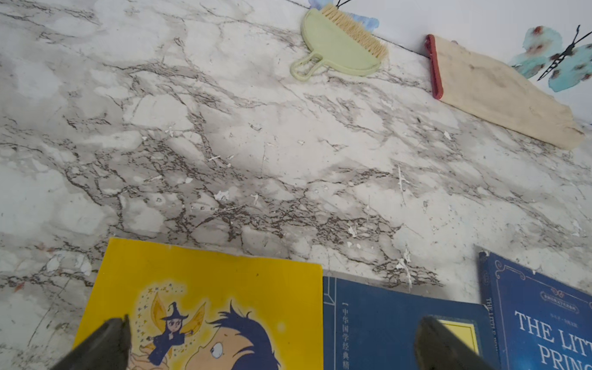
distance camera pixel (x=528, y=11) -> Approx. 43.1 cm.
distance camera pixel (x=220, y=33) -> Approx. 33.3 cm.
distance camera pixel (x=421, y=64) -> Approx. 46.9 cm.
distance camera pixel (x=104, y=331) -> Approx. 8.4 cm.
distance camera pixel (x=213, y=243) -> Approx. 22.7 cm.
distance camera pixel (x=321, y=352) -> Approx. 20.0 cm.
